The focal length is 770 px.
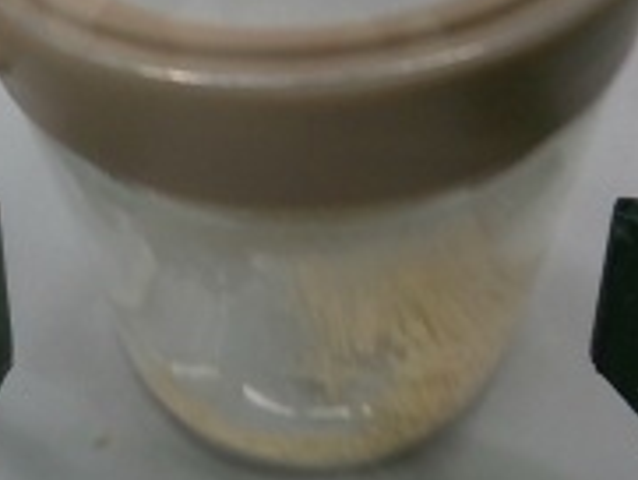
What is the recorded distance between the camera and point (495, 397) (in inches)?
5.72

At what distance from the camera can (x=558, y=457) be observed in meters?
0.14

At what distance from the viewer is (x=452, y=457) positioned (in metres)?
0.14

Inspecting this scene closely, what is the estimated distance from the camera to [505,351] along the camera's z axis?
14.7 centimetres

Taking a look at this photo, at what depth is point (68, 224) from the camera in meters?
0.17

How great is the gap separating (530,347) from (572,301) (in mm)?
14

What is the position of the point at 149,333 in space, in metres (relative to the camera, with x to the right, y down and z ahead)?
(-0.034, 0.019, 0.152)

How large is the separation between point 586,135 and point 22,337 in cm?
13.2

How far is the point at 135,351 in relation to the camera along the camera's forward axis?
151 mm

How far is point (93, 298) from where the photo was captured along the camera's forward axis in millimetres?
158

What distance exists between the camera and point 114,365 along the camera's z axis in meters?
0.15

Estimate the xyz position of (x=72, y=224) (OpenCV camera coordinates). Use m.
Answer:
(-0.056, -0.004, 0.169)

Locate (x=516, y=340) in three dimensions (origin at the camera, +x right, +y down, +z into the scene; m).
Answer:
(0.036, 0.018, 0.147)

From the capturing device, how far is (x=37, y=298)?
15.8cm
